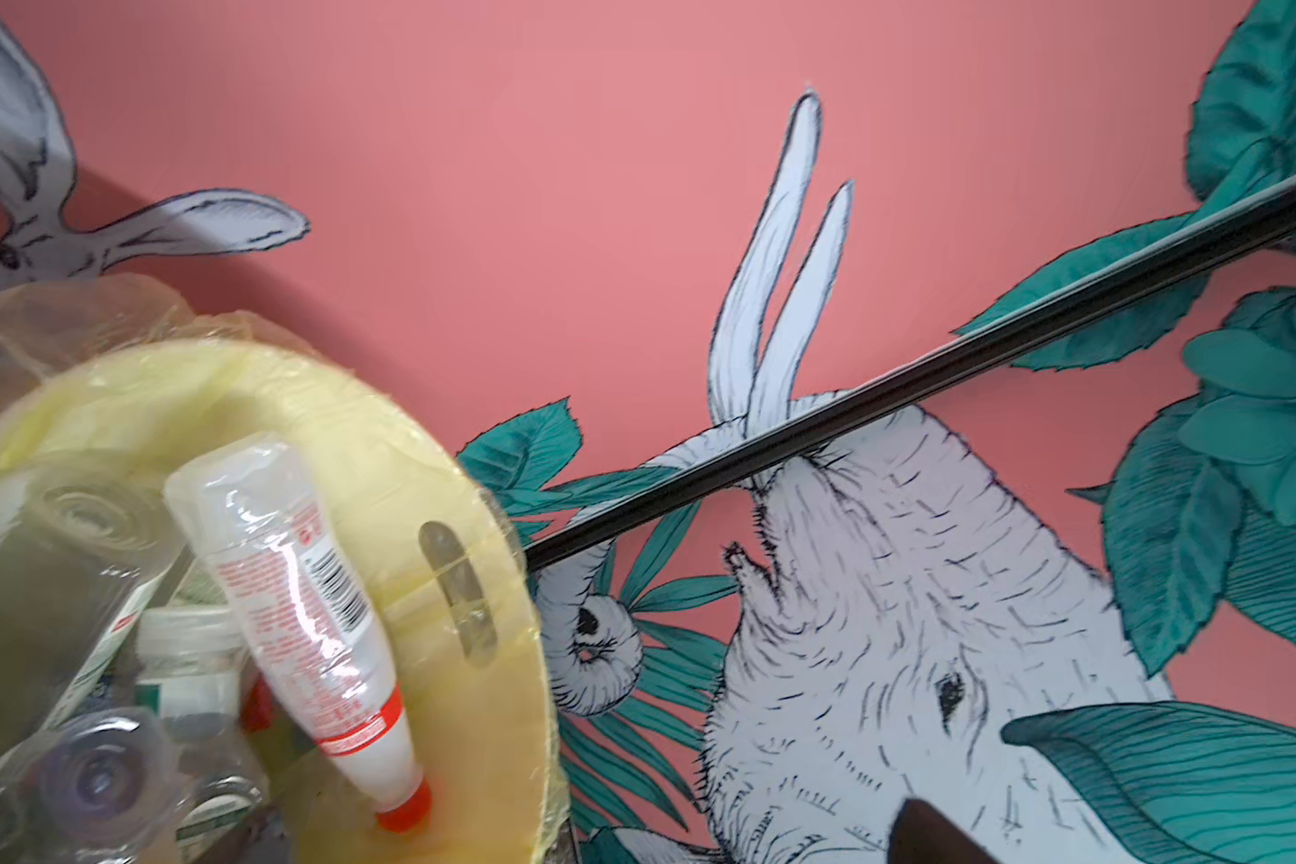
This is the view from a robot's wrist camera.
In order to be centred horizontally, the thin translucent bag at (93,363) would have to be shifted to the right.
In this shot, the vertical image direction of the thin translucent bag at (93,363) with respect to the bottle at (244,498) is up.
